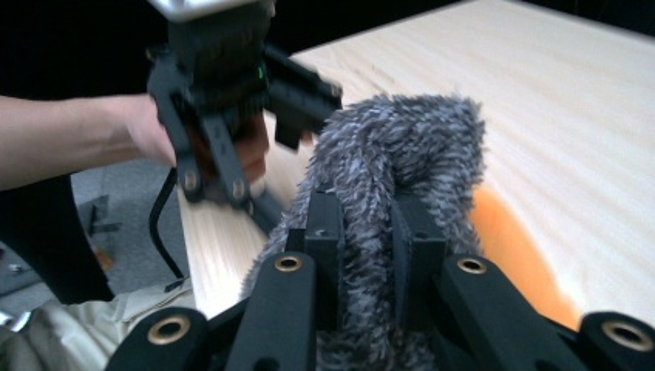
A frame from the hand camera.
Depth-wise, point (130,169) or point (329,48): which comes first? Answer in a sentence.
Out of point (130,169) and point (329,48), closest to the camera is point (329,48).
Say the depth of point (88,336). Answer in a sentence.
Seen from the camera, point (88,336) lies at a depth of 0.322 metres.
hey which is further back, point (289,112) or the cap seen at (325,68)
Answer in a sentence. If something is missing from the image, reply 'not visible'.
not visible
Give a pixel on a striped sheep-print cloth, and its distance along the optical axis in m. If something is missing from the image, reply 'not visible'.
not visible
